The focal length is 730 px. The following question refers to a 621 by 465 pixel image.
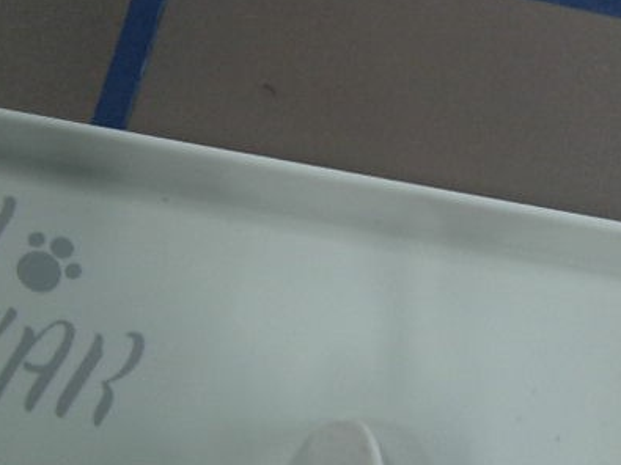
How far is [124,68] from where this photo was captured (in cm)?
20.7

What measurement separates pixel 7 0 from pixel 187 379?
12.0 cm

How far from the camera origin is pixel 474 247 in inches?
7.57

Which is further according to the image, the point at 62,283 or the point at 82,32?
the point at 82,32

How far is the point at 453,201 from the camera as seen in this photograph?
0.192m

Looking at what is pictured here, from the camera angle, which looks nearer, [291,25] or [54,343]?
[54,343]

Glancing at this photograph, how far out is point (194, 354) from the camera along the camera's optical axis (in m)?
0.185

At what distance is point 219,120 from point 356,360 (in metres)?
0.076

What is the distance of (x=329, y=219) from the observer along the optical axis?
0.635ft

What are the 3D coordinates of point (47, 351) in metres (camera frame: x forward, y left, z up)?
(0.184, 0.065, -0.030)

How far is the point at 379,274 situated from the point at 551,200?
52mm

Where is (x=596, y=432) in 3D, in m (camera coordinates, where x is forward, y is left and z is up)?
(0.181, -0.072, -0.050)

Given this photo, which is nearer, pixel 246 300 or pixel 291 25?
pixel 246 300

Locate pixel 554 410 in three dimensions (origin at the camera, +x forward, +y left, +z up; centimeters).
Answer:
(18.2, -6.1, -4.5)

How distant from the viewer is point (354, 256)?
0.629 feet

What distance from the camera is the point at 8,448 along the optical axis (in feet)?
0.584

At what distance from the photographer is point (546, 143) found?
0.665ft

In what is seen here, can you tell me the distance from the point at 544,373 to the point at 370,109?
85mm

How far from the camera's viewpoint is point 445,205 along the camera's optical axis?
0.192 meters

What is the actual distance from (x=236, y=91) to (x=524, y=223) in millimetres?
86

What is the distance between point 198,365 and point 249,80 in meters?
0.080
